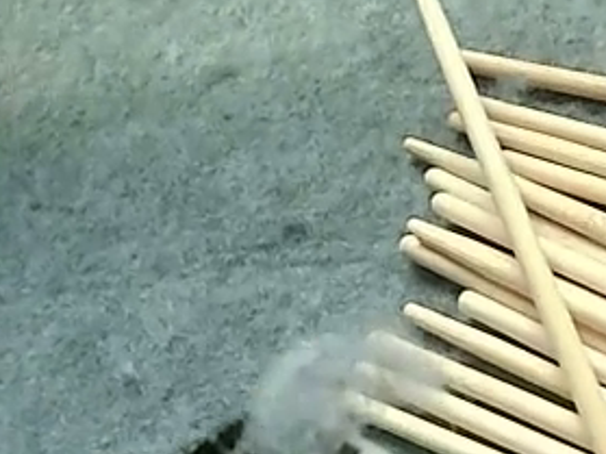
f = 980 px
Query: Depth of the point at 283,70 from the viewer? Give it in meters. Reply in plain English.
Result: Seen from the camera, the point at 283,70 lies at a depth of 0.294 m.
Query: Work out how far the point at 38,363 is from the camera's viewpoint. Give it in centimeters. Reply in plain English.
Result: From the lens, the point at 38,363 is about 28.6 cm away.
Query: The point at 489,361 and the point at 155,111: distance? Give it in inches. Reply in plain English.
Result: Straight-line distance, the point at 489,361 to the point at 155,111: 5.9 in.
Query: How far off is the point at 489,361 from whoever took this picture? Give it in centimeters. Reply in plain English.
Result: The point at 489,361 lies at roughly 21.4 cm from the camera.
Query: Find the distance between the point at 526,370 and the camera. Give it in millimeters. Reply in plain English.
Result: In camera coordinates, the point at 526,370 has a depth of 207 mm.
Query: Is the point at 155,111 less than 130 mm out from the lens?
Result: Nope
